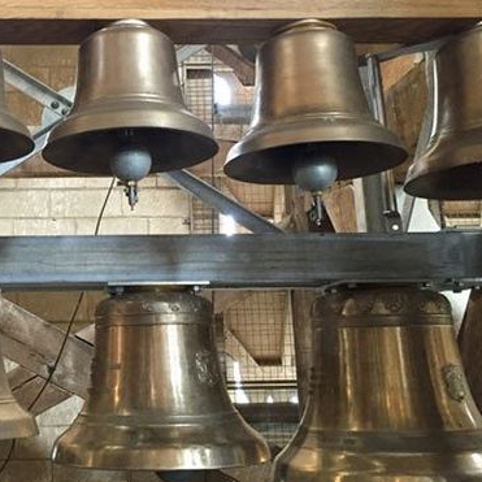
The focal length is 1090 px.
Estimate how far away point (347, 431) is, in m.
2.15
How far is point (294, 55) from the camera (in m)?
2.16
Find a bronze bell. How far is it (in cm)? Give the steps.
Location: (157, 391)
Endpoints: (131, 290), (176, 469)
Span in pixels = √((176 − 131)² + (469 − 290)²) = 185 px
Actual span ≈ 37.7 cm
Depth = focal length × actual span / span in pixels = 1090 × 37.7 / 185 = 222.1 cm
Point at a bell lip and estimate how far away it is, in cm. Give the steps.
Location: (164, 448)
Endpoints: (52, 448), (265, 443)
Span in pixels = √((265 − 52)² + (448 − 443)²) = 213 px
Actual span ≈ 42.2 cm
Depth = focal length × actual span / span in pixels = 1090 × 42.2 / 213 = 216.0 cm
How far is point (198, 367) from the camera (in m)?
2.24
